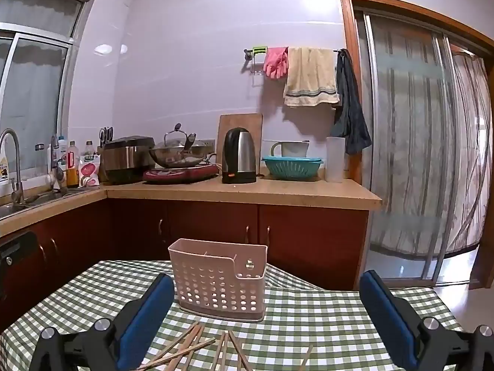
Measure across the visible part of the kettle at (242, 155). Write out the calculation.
Real span ≈ 13.7 cm
Edge pixels: (222, 155), (255, 155)
Span in the image = 255 - 222 = 33 px
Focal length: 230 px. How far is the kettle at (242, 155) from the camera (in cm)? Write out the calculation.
Distance = focal length * real span / span in the image = 230 * 13.7 / 33 = 95.5 cm
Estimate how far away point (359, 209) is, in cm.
68.6
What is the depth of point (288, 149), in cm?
105.3
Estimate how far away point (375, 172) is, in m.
1.276
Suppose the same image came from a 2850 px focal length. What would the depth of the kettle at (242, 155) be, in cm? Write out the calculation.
Distance = focal length * real span / span in the image = 2850 * 13.7 / 33 = 1183.2 cm
